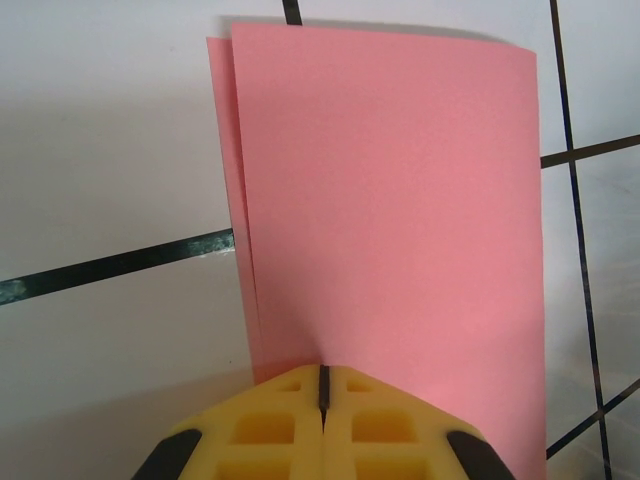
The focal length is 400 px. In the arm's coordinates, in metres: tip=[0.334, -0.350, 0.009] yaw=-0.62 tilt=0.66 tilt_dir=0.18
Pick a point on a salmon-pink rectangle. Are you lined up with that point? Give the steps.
Salmon-pink rectangle: pixel (390, 200)
Where the gripper would land if it went straight down: (319, 383)
Error right in the image ≈ 0.020 m
Error up in the image ≈ 0.045 m
Image right, in the arm's axes = (cos(yaw), sin(yaw)) = (cos(-0.62), sin(-0.62)) = (0.814, -0.581)
Image up, in the arm's axes = (-sin(yaw), cos(yaw)) = (0.581, 0.814)
Move = error right × image right + error up × image up = 0.020 × (0.814, -0.581) + 0.045 × (0.581, 0.814) = (0.042, 0.025) m
Target = tip + move = (0.334, -0.350) + (0.042, 0.025) = (0.376, -0.325) m
Length of the move = √(0.042² + 0.025²) = 0.049 m
Lined up (within 0.02 m)? 0.049 ≥ 0.02, so no
